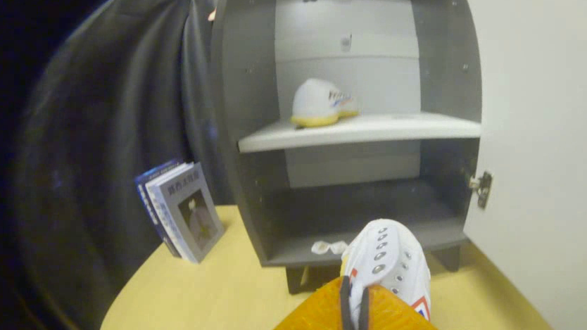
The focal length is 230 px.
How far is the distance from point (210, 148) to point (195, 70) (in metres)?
0.396

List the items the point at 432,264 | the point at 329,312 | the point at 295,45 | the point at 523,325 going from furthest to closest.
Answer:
the point at 295,45 > the point at 432,264 > the point at 523,325 > the point at 329,312

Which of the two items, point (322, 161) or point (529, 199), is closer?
point (529, 199)

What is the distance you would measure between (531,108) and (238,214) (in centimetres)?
77.3

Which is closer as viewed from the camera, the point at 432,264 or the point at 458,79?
the point at 458,79

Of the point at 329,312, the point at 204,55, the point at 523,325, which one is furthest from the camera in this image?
the point at 204,55

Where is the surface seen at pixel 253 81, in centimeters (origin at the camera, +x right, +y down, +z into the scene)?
(-7.5, -15.7, 36.0)

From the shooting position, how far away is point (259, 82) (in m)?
0.391

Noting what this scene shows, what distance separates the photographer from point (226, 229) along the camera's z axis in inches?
25.70

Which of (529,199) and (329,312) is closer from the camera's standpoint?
(329,312)

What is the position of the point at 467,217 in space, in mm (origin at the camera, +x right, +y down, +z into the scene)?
(273, 92, 281)

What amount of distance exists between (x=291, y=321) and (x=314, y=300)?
0.026 metres

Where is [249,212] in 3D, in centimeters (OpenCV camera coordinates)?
(-6.4, 7.4, 31.3)

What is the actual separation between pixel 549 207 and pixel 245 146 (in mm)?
368

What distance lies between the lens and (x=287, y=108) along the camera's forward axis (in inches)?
21.18

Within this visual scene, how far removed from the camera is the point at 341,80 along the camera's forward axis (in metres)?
0.501

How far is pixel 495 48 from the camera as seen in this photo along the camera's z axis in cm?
17.4

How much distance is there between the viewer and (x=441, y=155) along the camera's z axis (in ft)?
1.301

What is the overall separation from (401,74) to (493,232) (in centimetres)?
44.6

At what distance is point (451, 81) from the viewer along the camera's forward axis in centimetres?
32.2

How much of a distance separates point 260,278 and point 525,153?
0.530 meters

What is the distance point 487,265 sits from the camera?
309mm

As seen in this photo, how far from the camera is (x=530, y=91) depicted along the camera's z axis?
0.137 m
